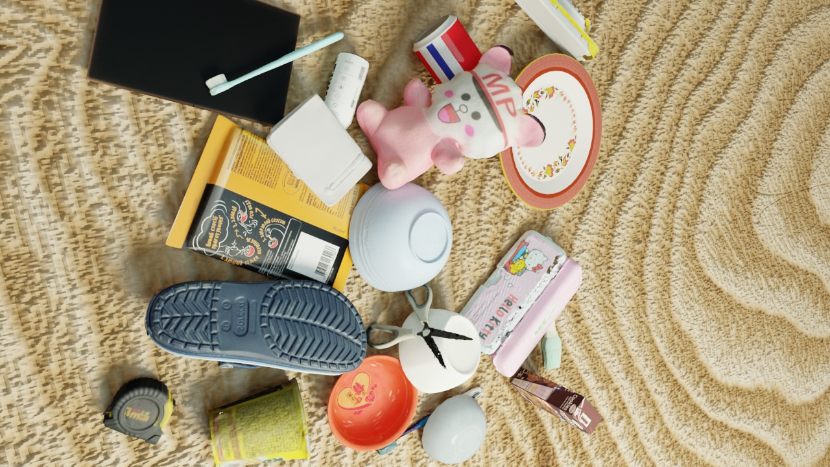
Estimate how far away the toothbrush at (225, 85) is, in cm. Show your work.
Opposite edges: (208, 89), (338, 32)
Actual size across the view ≈ 16.7 cm
Apparent size = √((338 − 208)² + (89 − 32)²) = 142 px
Focal length ≈ 600 px
Distance from the camera = focal length × actual size / apparent size = 600 × 16.7 / 142 = 70.6 cm
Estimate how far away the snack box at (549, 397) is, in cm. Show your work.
Opposite edges: (511, 377), (599, 422)
Actual size across the view ≈ 14.8 cm
Apparent size = √((599 − 511)² + (422 − 377)²) = 99 px
Distance from the camera = focal length × actual size / apparent size = 600 × 14.8 / 99 = 89.7 cm
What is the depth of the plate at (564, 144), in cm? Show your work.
Opposite edges: (569, 55), (536, 208)
Actual size across the view ≈ 23.5 cm
Apparent size = √((569 − 536)² + (208 − 55)²) = 157 px
Distance from the camera = focal length × actual size / apparent size = 600 × 23.5 / 157 = 89.8 cm
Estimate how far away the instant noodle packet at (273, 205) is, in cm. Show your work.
Opposite edges: (183, 198), (351, 266)
Actual size across the view ≈ 22.1 cm
Apparent size = √((351 − 183)² + (266 − 198)²) = 181 px
Distance from the camera = focal length × actual size / apparent size = 600 × 22.1 / 181 = 73.3 cm
